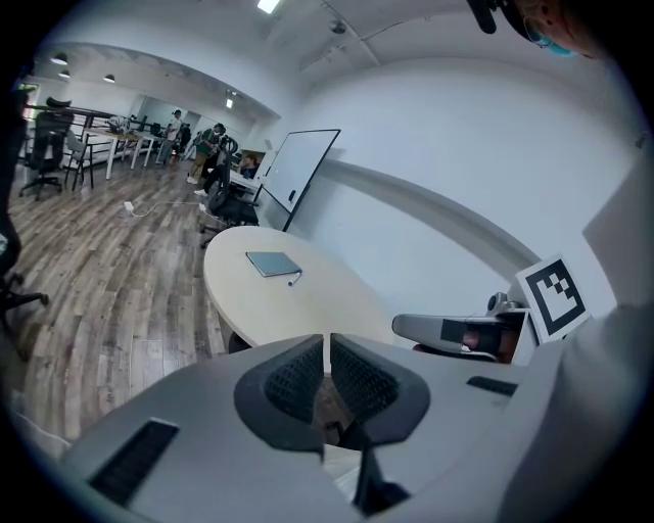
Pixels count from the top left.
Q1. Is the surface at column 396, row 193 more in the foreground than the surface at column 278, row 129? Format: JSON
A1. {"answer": true}

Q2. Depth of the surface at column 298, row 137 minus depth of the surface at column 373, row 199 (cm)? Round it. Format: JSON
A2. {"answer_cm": 51}

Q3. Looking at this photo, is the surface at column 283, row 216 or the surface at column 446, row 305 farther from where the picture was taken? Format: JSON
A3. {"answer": "surface at column 283, row 216"}

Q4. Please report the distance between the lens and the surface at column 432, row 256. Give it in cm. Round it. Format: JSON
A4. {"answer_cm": 85}

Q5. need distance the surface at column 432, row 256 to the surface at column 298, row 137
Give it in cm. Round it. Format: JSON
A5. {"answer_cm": 209}

